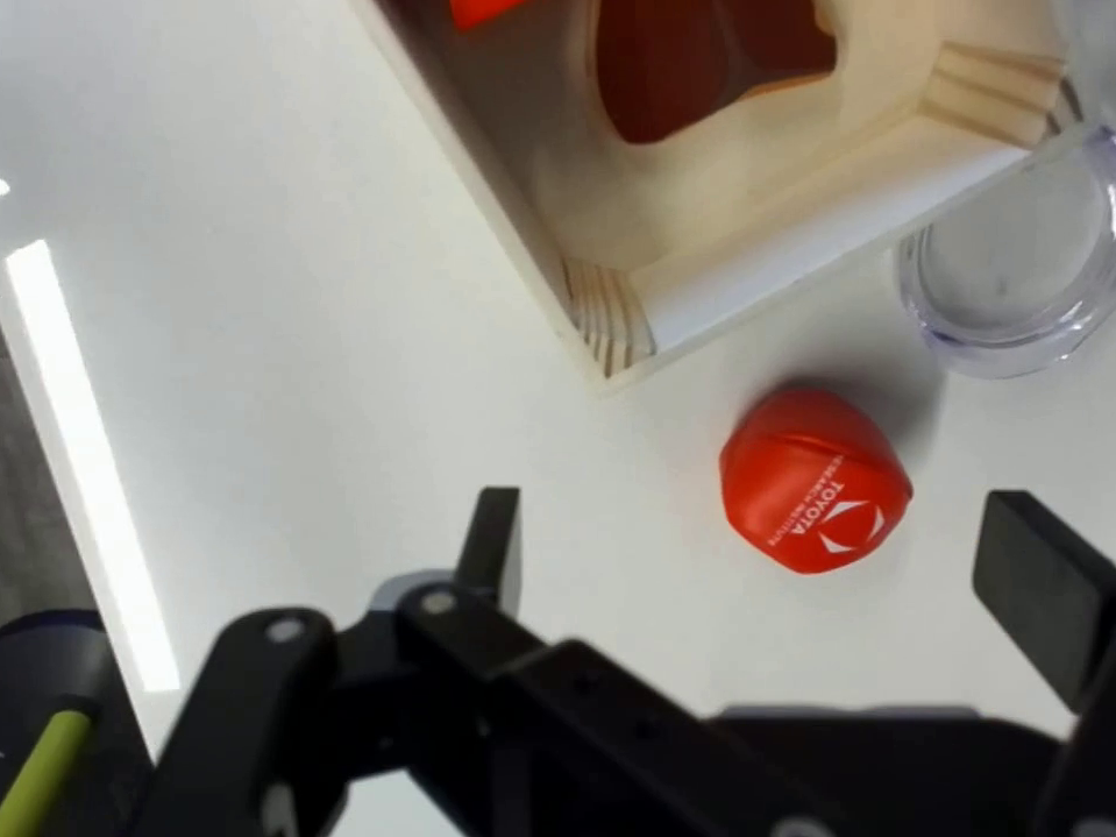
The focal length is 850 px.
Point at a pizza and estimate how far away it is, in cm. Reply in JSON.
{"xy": [686, 69], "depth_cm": 22.3}
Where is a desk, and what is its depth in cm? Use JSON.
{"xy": [300, 291], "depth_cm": 25.5}
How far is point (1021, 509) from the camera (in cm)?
14.5
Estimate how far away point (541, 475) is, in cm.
29.4
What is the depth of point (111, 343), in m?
0.257
